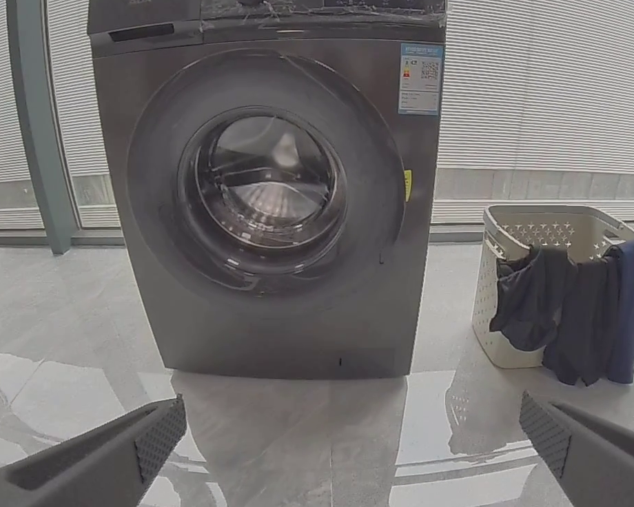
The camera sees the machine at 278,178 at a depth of 60.0 centimetres.
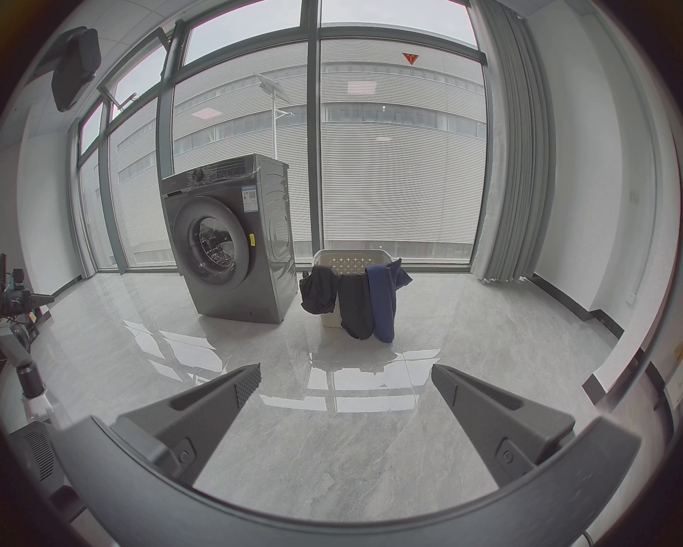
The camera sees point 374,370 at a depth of 69.8 centimetres.
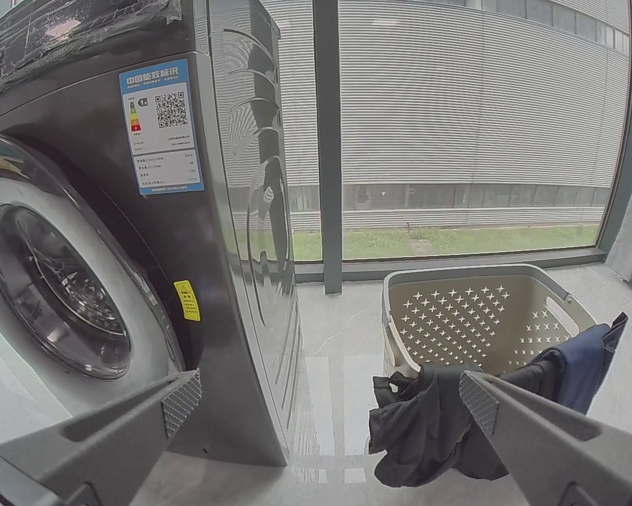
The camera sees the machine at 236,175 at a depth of 28.1 centimetres.
